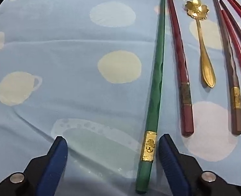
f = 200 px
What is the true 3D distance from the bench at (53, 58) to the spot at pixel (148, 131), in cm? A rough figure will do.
10 cm
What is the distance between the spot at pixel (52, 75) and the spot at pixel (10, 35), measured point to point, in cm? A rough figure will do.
8 cm
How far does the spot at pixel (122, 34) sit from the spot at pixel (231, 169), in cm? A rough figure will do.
15 cm
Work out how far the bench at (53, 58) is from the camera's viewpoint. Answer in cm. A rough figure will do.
16 cm
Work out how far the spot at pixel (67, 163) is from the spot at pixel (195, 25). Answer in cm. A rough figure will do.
18 cm
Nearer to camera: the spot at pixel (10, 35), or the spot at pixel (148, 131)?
the spot at pixel (148, 131)
